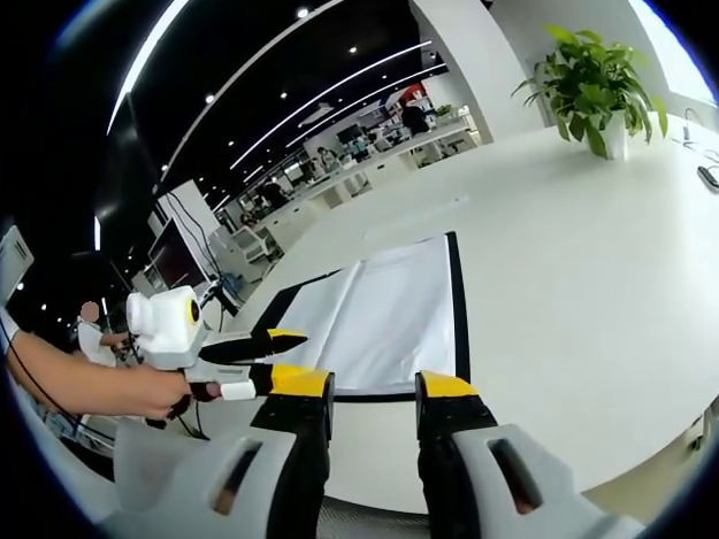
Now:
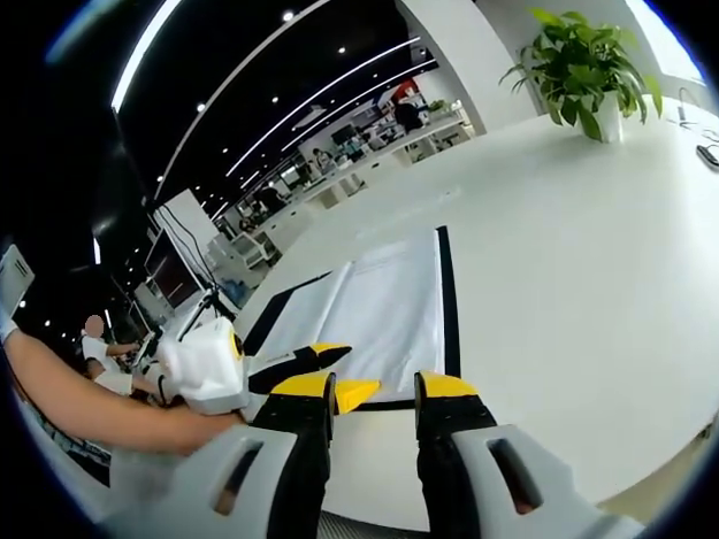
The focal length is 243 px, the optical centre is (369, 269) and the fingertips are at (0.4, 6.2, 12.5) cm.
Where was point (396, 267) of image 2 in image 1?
[406, 268]
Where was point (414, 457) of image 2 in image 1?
[415, 457]
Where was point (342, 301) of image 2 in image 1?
[352, 299]
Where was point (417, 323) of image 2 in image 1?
[426, 322]
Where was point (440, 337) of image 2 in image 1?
[450, 335]
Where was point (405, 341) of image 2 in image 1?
[414, 338]
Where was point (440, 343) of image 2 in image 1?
[450, 340]
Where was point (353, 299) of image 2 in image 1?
[364, 297]
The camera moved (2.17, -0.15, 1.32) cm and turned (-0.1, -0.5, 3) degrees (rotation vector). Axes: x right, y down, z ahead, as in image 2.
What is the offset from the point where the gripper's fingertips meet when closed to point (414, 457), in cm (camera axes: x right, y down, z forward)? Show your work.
In image 1: (415, 457)
Lens distortion: too large to triangulate
Depth ~ 14.9 cm
Right of the camera ~ 3.7 cm
Down from the camera ~ 15.1 cm
Offset = (right, down, depth) - fingertips = (3.7, 15.1, 14.9) - (0.4, 6.2, 12.5) = (3.3, 8.9, 2.4) cm
Would closing now pinch that exact spot? no
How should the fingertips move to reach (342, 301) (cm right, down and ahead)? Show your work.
In image 1: (352, 299)
Lens distortion: small
Corrected for the turn = (352, 299) rotated by (0.1, 0.5, -3) degrees = (356, 299)
Disparity in x = 356 - 342 = 14 px
Pixels from centre = 356 - 369 = -13 px
Depth = (focal length * move right - pixels from centre * move ahead) / disparity = (243 * 2.17 - (-13) * 1.32) / 14 = (527.31 - (-17.16)) / 14 = 544.47 / 14 = 38.9 cm
Right of the camera = (x - centre x) * depth / focal length = (342 - 369) * 38.9 / 243 = -4.3 cm
Down from the camera = (y - centre y) * depth / focal length = (301 - 269) * 38.9 / 243 = 5.1 cm
Offset = (right, down, depth) - fingertips = (-4.3, 5.1, 38.9) - (0.4, 6.2, 12.5) = (-4.7, -1.1, 26.4) cm
Would closing now pinch that exact spot? no
